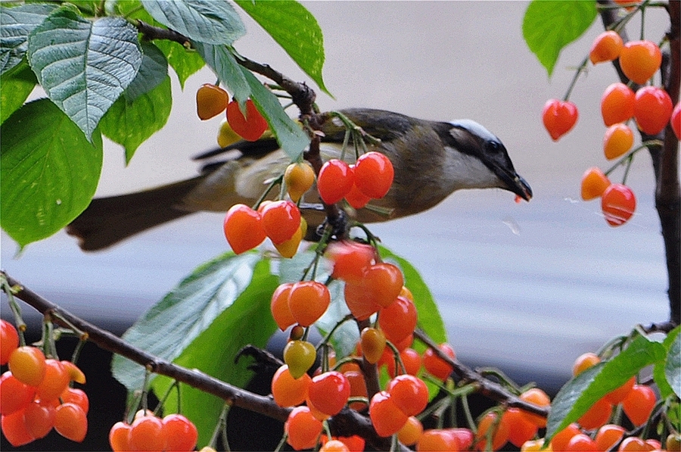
Do you know how wide the red cherry at pixel <243, 229> is? Give it in centimetres.
1.6 cm.
From where this photo was taken, how far away is the red cherry at pixel <243, 229>?
A. 38.6 cm
B. 88.4 cm
C. 58.4 cm
D. 25.6 cm
A
What is the true 3D distance from the green leaf at pixel <226, 350> to the bird at pixel <262, 161>?
A. 8.3 cm
B. 14.0 cm
A
What would a ruler say the bird at pixel <262, 161> is, lengthwise?
A. 19.0 cm
B. 13.4 cm
C. 6.7 cm
D. 9.5 cm
A
